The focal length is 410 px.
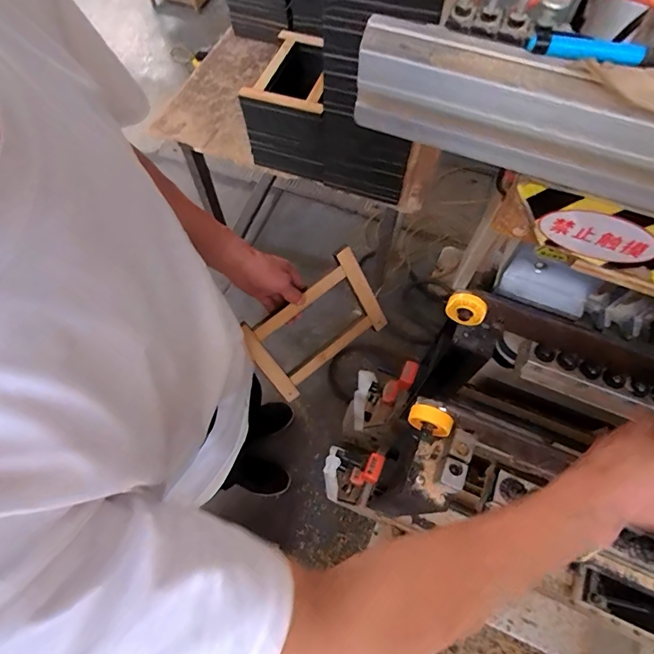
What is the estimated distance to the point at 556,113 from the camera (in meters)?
0.335

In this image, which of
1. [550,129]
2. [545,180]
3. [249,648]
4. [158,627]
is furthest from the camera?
[545,180]

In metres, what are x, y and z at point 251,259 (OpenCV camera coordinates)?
(-0.110, -0.097, 0.596)

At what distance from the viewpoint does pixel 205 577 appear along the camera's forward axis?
21.2cm

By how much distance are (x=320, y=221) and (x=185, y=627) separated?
201.2cm

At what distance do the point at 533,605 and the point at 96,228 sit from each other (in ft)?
5.005

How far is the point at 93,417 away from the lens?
0.639ft

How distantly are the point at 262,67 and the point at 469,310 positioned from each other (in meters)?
1.171

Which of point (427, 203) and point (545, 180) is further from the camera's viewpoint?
point (427, 203)

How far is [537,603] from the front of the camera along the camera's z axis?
1243 millimetres

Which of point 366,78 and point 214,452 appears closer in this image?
point 366,78

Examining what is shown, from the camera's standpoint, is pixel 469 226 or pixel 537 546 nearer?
pixel 537 546

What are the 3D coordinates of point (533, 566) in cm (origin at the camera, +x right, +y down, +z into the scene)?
(14.5, 16.8, 29.5)

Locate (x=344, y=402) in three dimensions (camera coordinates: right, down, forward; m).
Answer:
(0.065, 0.287, 1.577)

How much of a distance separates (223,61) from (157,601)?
1478 millimetres

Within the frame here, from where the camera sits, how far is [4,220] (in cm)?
16.8

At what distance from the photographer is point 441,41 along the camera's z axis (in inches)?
13.40

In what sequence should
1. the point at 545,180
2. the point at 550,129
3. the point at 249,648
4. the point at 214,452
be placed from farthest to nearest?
the point at 214,452, the point at 545,180, the point at 550,129, the point at 249,648

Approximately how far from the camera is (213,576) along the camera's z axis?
0.215 metres

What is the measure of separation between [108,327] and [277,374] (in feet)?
1.695

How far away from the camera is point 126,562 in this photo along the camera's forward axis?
19.1cm

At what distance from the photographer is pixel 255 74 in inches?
51.63

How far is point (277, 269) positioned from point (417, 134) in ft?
0.975
